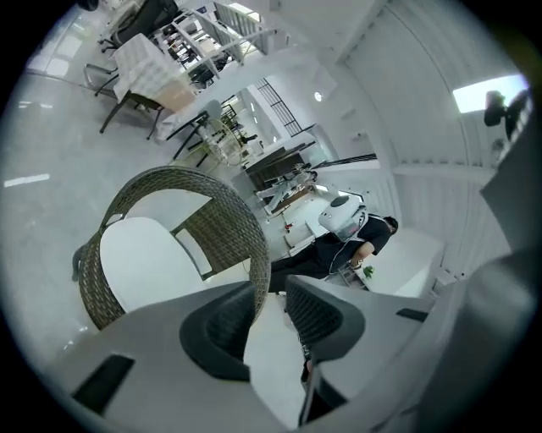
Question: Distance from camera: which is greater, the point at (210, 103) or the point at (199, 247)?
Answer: The point at (210, 103)

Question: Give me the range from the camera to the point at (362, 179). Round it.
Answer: Approx. 2.5 meters

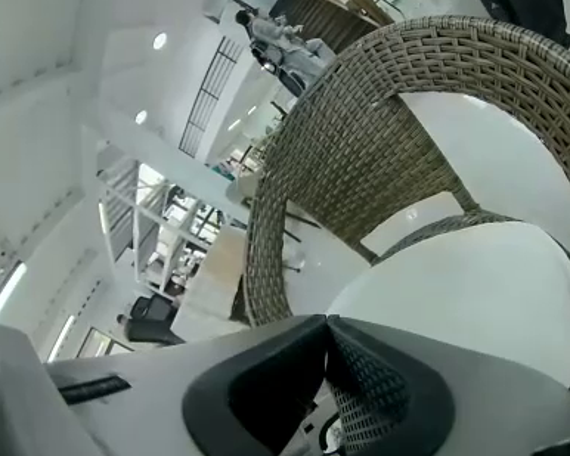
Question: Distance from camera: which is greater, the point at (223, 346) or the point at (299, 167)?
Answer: The point at (299, 167)

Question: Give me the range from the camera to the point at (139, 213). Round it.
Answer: Approx. 1.8 meters

